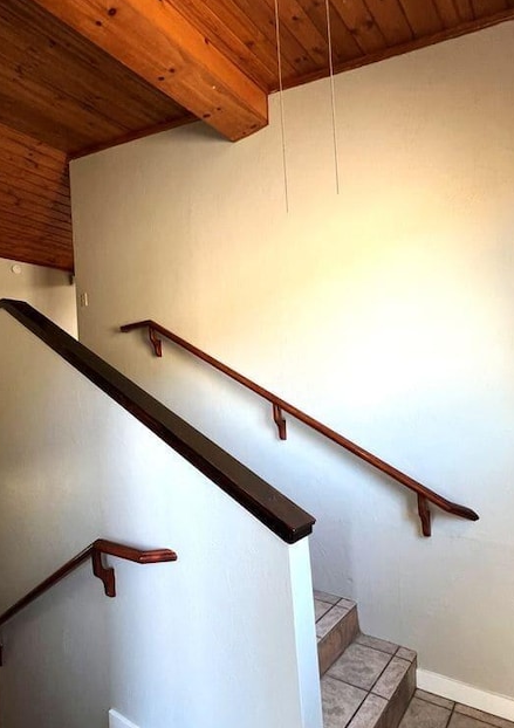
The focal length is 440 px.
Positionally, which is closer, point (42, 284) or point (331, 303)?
point (331, 303)

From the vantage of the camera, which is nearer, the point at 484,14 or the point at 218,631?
the point at 218,631

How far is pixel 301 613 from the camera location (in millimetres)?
1179

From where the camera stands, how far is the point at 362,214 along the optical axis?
217 centimetres

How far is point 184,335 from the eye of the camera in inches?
106

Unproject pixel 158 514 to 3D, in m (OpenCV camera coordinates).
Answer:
(-0.34, 0.52, 1.49)

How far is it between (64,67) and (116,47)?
2.84ft

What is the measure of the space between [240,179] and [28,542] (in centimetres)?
222

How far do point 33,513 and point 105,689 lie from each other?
2.76 ft

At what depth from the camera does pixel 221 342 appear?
8.34ft

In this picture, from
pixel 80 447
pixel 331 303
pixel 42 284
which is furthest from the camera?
pixel 42 284

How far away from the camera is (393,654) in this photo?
199 centimetres

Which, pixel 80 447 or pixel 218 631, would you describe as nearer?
pixel 218 631

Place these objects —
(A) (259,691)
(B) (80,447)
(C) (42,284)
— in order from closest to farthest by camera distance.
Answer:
(A) (259,691) < (B) (80,447) < (C) (42,284)

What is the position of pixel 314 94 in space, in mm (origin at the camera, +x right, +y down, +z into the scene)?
(285, -1364, 2305)

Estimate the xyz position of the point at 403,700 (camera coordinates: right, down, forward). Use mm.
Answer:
(616, 1429, 1842)

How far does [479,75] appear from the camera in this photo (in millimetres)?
1962

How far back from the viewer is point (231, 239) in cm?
253

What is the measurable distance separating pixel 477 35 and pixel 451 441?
174 centimetres

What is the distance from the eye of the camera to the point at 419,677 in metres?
1.99

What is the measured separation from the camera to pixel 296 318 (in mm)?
2325

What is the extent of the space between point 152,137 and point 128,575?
258 cm

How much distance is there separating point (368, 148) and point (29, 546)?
2545 mm
